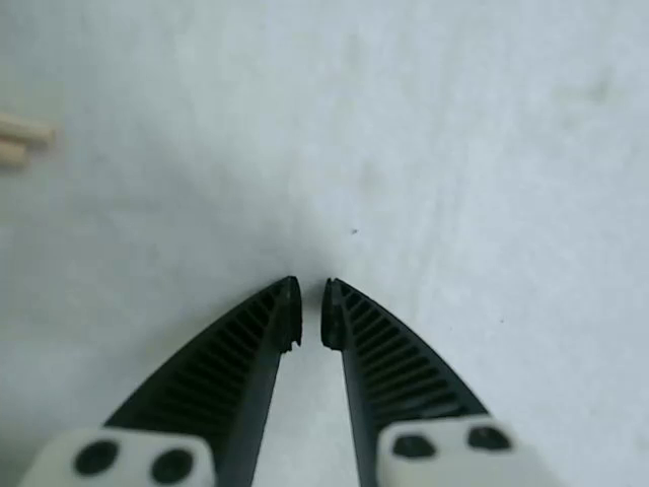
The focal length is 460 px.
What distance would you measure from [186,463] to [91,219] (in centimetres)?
8.2

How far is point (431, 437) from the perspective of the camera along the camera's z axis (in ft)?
0.254

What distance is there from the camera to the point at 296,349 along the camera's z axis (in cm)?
15.1

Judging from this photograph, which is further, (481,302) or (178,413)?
(481,302)

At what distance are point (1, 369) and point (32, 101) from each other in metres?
0.076

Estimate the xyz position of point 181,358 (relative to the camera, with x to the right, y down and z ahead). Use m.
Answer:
(-0.032, 0.024, 0.096)

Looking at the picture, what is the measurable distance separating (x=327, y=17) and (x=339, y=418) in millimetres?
130

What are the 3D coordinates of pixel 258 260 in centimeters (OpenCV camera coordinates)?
(-2.3, 0.5, 14.0)

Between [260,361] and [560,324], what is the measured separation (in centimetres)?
13.1

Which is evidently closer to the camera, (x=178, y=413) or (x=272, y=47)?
(x=178, y=413)

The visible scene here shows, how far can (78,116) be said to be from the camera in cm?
12.2

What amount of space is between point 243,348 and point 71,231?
0.213ft

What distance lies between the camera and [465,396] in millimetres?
89

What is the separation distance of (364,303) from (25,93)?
0.338ft

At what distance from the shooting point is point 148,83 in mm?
123

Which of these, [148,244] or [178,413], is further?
[148,244]

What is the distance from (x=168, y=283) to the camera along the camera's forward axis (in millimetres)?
136

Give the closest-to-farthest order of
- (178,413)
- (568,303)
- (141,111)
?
(178,413) < (141,111) < (568,303)

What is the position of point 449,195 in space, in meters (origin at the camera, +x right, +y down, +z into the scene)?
(0.038, -0.016, 0.151)

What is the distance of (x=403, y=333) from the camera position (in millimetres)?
106

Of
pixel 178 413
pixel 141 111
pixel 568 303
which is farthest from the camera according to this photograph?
pixel 568 303

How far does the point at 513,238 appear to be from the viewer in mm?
162

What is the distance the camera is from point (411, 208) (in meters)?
0.149
